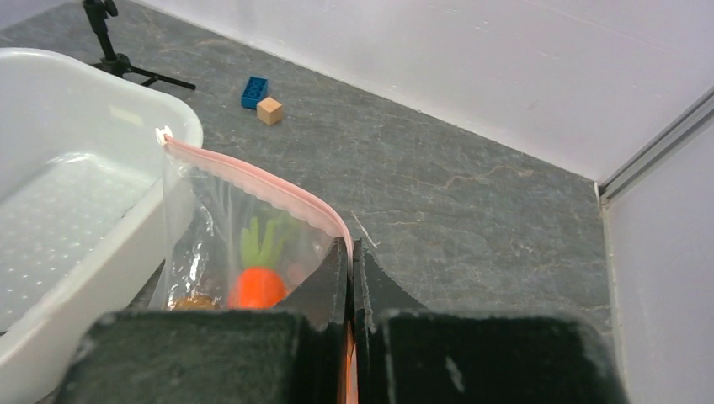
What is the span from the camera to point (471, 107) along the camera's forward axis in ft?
2.29

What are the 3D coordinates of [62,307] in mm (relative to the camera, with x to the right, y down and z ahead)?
(-207, 74, 256)

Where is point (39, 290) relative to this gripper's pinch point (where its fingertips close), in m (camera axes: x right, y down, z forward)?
(-0.343, 0.079, 0.244)

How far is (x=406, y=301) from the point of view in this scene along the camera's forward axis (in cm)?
8.4

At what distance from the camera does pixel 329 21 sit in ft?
2.23

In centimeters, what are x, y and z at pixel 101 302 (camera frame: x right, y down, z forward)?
(-21.7, 8.5, 30.9)

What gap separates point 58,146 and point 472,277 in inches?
23.18

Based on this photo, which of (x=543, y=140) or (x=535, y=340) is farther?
(x=543, y=140)

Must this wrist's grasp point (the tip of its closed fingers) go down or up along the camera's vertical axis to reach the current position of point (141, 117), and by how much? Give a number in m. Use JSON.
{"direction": "up", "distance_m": 0.119}

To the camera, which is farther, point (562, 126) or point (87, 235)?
point (562, 126)

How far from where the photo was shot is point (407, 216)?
0.55 metres

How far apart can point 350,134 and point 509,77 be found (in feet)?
0.97

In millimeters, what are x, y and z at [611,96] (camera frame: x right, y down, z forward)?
(425, -177, 598)

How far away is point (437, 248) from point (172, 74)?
0.55m

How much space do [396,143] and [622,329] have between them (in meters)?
0.44

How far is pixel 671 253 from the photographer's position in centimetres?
51.1

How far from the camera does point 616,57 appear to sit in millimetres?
557

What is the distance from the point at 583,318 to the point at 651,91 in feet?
1.24

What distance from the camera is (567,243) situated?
22.80 inches

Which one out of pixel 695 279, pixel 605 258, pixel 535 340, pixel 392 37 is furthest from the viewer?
pixel 392 37

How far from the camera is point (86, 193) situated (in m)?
0.47

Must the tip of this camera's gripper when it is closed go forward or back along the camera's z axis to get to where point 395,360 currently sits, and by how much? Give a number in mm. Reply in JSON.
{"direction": "back", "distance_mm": 117}

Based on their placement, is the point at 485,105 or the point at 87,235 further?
the point at 485,105

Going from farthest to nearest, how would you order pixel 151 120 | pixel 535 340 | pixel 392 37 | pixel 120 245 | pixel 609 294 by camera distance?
pixel 392 37 > pixel 609 294 > pixel 151 120 > pixel 120 245 > pixel 535 340

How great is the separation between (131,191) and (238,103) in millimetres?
238

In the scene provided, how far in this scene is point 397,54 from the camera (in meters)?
0.68

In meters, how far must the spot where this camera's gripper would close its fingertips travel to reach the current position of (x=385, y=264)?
0.35
